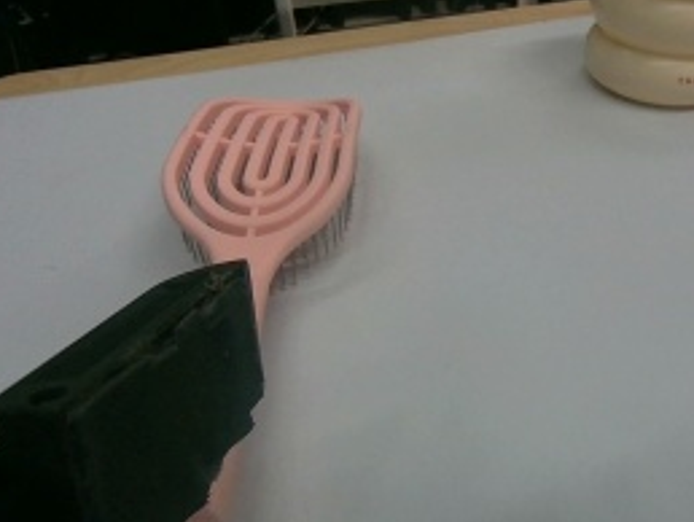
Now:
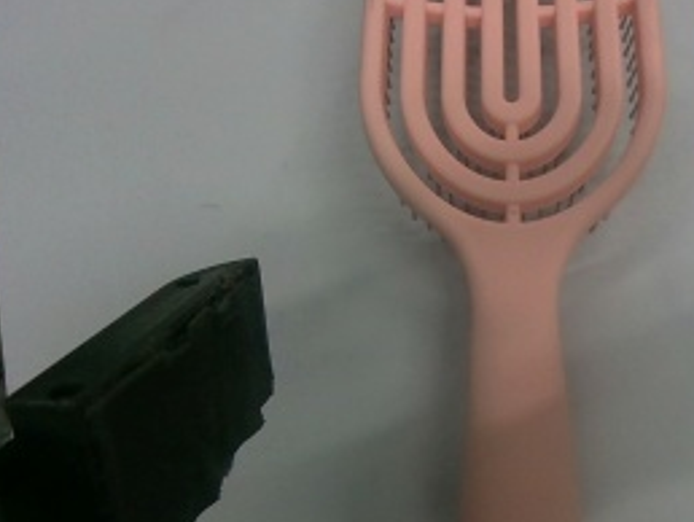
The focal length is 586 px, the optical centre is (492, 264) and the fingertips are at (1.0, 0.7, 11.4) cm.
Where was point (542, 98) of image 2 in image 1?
[280, 178]
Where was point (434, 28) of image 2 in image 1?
[221, 148]
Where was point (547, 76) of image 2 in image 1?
[285, 169]
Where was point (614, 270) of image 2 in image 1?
[334, 290]
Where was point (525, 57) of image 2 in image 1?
[275, 162]
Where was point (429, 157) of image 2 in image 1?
[203, 206]
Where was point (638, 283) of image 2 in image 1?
[349, 298]
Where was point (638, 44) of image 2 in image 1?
[341, 155]
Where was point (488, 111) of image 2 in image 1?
[245, 184]
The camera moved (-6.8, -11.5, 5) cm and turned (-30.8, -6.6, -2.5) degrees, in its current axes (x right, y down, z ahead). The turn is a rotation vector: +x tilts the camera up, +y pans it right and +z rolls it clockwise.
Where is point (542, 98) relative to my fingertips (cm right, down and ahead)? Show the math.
Same point in image 1: (280, 178)
Lens distortion: small
Without the rotation = (280, 178) rotated by (30.8, 6.6, 2.5) degrees = (321, -212)
Parallax in y = -212 - 98 = -310 px
Pixels from centre = -212 - 264 = -476 px
Depth = (focal length * move down - pixels from centre * move ahead) / parallax = (586 * (-11.5) - (-476) * 5) / (-310) = (-6739 - (-2380)) / (-310) = -4359 / (-310) = 14.1 cm
Right of the camera = (x - centre x) * depth / focal length = (542 - 492) * 14.1 / 586 = 1.2 cm
Down from the camera = (y - centre y) * depth / focal length = (98 - 264) * 14.1 / 586 = -4.0 cm
Offset = (right, down, depth) - fingertips = (1.2, -4.0, 14.1) - (1.0, 0.7, 11.4) = (0.2, -4.7, 2.7) cm
Is that point where the fingertips would close? no
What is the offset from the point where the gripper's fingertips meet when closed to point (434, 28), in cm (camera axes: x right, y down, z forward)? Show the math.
Same point in image 1: (221, 148)
Lens distortion: small
Without the rotation = (221, 148) rotated by (30.8, 6.6, 2.5) degrees = (245, -259)
Parallax in y = -259 - 28 = -287 px
Pixels from centre = -259 - 264 = -523 px
Depth = (focal length * move down - pixels from centre * move ahead) / parallax = (586 * (-11.5) - (-523) * 5) / (-287) = (-6739 - (-2615)) / (-287) = -4124 / (-287) = 14.4 cm
Right of the camera = (x - centre x) * depth / focal length = (434 - 492) * 14.4 / 586 = -1.4 cm
Down from the camera = (y - centre y) * depth / focal length = (28 - 264) * 14.4 / 586 = -5.8 cm
Offset = (right, down, depth) - fingertips = (-1.4, -5.8, 14.4) - (1.0, 0.7, 11.4) = (-2.4, -6.5, 3.0) cm
Is that point where the fingertips would close? no
